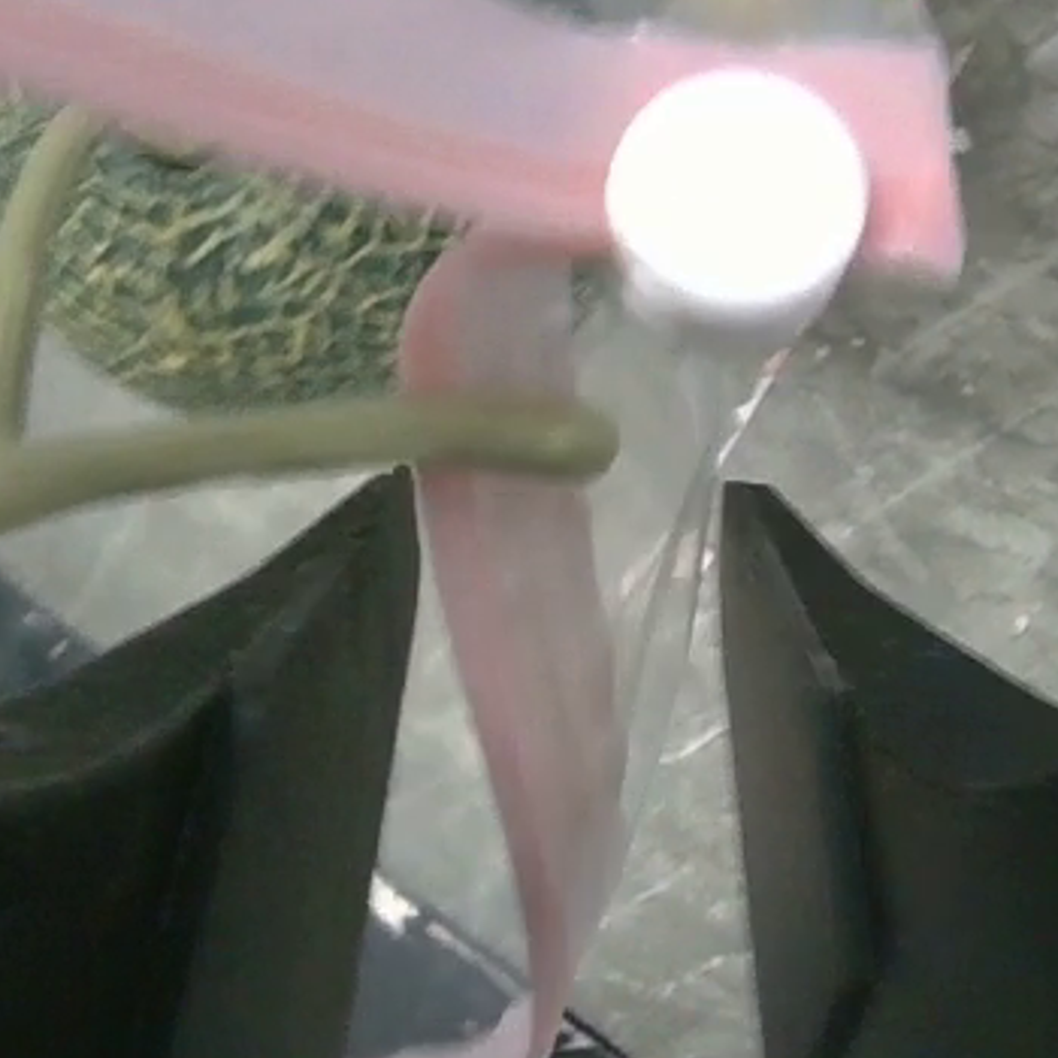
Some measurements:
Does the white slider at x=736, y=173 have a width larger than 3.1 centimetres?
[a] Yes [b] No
b
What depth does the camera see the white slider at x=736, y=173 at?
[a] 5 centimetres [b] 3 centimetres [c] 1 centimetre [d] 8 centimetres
d
